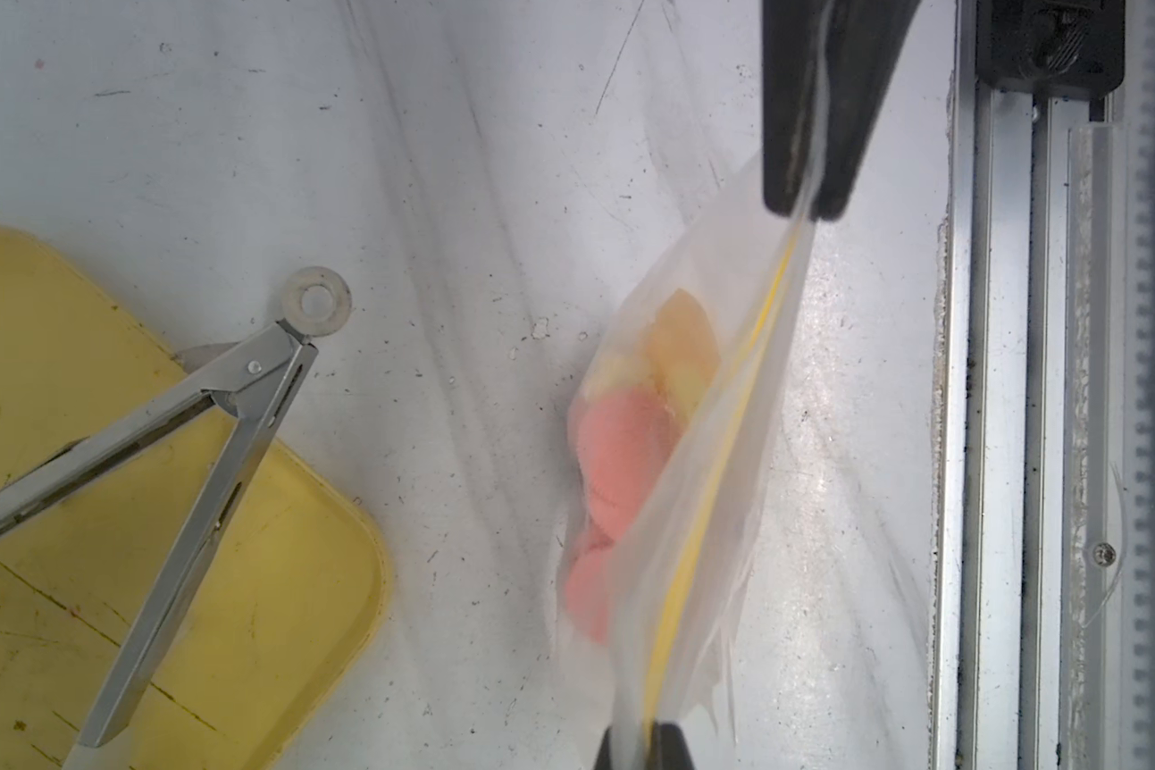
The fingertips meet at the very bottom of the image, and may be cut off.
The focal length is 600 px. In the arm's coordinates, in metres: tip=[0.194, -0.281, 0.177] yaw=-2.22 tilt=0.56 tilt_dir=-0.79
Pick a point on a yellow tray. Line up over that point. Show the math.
Yellow tray: pixel (258, 581)
Going straight down, the gripper lands at: (598, 572)
Offset right in the picture ≈ -0.134 m
Offset up in the picture ≈ 0.000 m
Picture right, in the arm's axes = (cos(yaw), sin(yaw)) = (cos(-2.22), sin(-2.22)) = (-0.605, -0.797)
Picture up, in the arm's axes = (-sin(yaw), cos(yaw)) = (0.797, -0.605)
Move = offset right * picture right + offset up * picture up = -0.134 * (-0.605, -0.797) + 0.000 * (0.797, -0.605) = (0.081, 0.107) m
Goal = tip + move = (0.194, -0.281) + (0.081, 0.107) = (0.275, -0.174) m
Distance to move = sqrt(0.081^2 + 0.107^2) = 0.134 m
Already lined up (within 0.02 m)? 0.134 >= 0.02, so no
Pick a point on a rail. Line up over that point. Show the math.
Rail: pixel (1000, 429)
Going straight down, the gripper lands at: (598, 572)
Offset right in the picture ≈ 0.182 m
Offset up in the picture ≈ 0.056 m
Picture right, in the arm's axes = (cos(yaw), sin(yaw)) = (cos(-2.22), sin(-2.22)) = (-0.605, -0.797)
Picture up, in the arm's axes = (-sin(yaw), cos(yaw)) = (0.797, -0.605)
Move = offset right * picture right + offset up * picture up = 0.182 * (-0.605, -0.797) + 0.056 * (0.797, -0.605) = (-0.065, -0.179) m
Goal = tip + move = (0.194, -0.281) + (-0.065, -0.179) = (0.129, -0.460) m
Distance to move = sqrt((-0.065)^2 + (-0.179)^2) = 0.190 m
Already lined up (within 0.02 m)? 0.190 >= 0.02, so no
